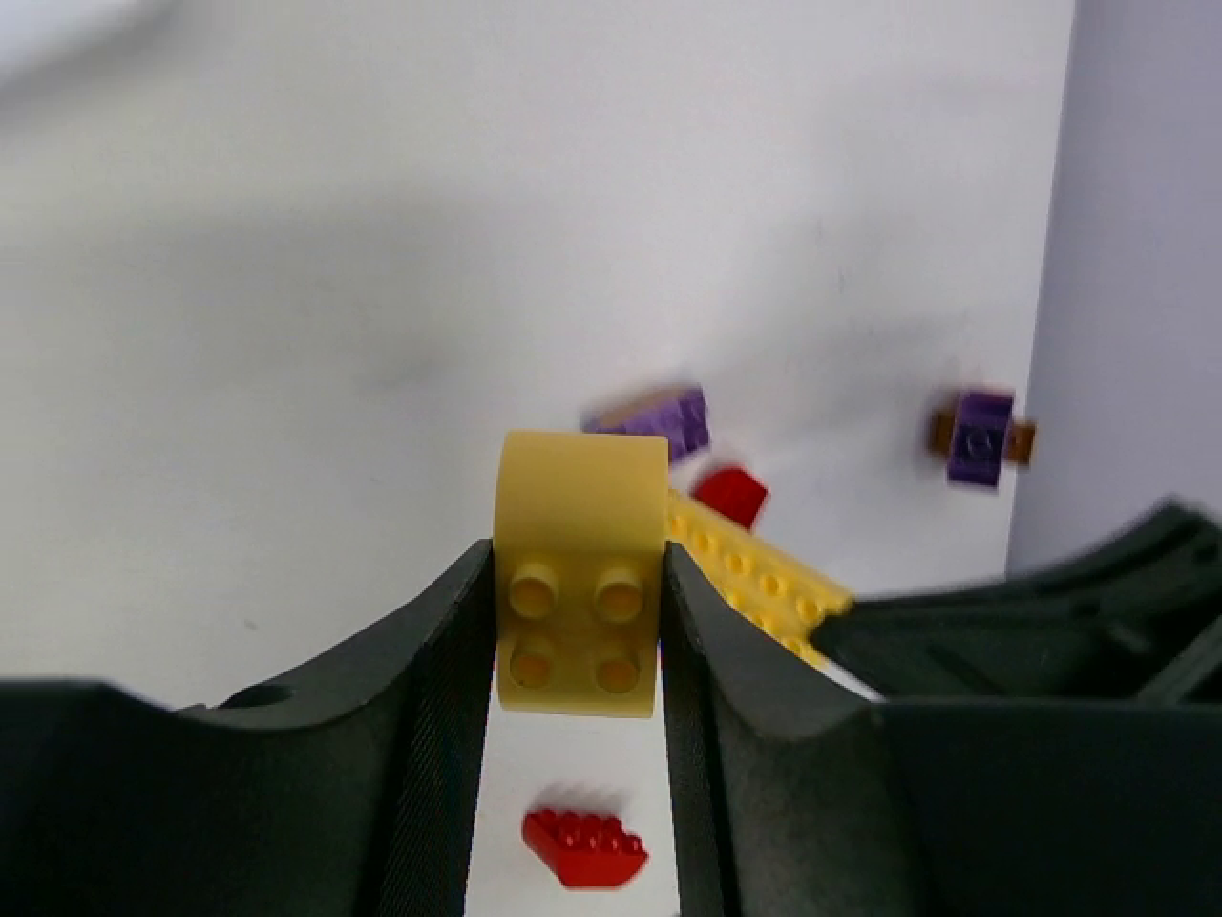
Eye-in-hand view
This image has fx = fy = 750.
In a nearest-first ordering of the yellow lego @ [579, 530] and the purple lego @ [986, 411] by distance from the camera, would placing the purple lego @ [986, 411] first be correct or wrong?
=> wrong
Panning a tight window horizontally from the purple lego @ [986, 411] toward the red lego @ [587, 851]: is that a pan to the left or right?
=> left
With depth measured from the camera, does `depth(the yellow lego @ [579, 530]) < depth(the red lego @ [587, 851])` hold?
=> yes
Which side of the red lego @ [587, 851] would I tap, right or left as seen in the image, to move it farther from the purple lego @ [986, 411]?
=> right
